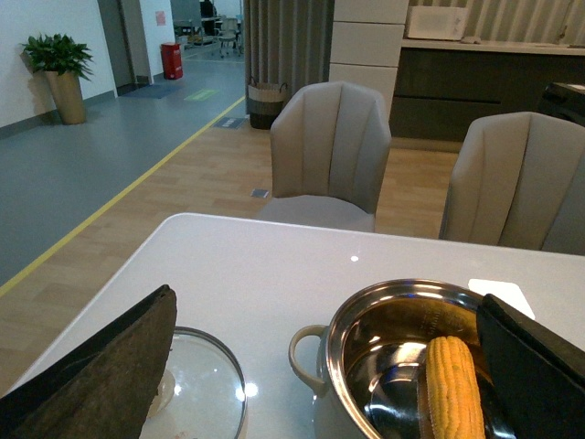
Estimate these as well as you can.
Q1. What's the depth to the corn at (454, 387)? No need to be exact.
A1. 35 centimetres.

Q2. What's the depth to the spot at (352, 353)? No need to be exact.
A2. 41 centimetres.

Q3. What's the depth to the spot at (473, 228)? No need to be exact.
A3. 118 centimetres.

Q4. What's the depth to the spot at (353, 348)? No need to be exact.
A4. 41 centimetres.

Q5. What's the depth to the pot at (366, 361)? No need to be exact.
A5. 43 centimetres.

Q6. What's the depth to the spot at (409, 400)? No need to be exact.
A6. 42 centimetres.

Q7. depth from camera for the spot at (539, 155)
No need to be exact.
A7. 107 centimetres.

